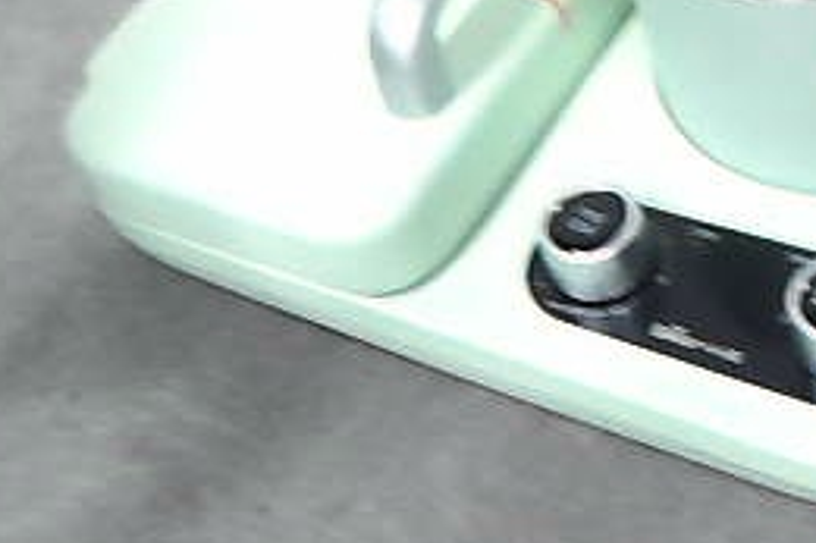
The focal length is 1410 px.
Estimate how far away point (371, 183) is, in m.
0.457
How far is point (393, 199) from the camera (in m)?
0.453
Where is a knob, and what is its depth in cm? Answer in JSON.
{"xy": [601, 252], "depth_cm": 42.9}
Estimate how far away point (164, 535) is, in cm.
50.8
